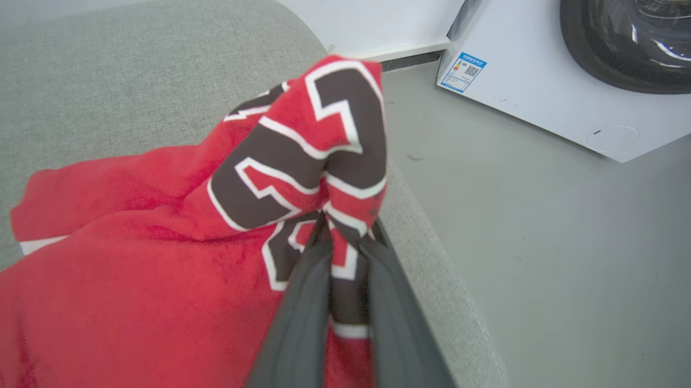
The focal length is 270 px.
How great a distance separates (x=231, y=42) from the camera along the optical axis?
0.230 meters

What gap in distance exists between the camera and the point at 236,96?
0.204m

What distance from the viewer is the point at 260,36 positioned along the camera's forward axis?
0.241m

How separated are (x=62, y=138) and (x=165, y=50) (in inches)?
4.03

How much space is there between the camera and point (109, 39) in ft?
0.687

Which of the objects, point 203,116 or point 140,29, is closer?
point 203,116

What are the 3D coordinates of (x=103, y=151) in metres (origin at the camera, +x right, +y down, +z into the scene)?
(-0.158, -0.026, 0.167)

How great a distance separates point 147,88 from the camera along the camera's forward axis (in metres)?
0.192

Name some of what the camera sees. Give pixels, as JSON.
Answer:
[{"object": "garment", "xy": [135, 258]}]

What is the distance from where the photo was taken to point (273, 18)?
0.259 metres

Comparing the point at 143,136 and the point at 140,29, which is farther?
the point at 140,29

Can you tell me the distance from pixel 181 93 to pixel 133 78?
0.040 metres

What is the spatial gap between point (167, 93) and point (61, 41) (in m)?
0.113

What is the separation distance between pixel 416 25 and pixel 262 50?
53.2 cm

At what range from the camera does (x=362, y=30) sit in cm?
59.6

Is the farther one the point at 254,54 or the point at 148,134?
the point at 254,54

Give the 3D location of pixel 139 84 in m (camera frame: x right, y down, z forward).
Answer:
(-0.155, -0.081, 0.193)

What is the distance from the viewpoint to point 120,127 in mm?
176
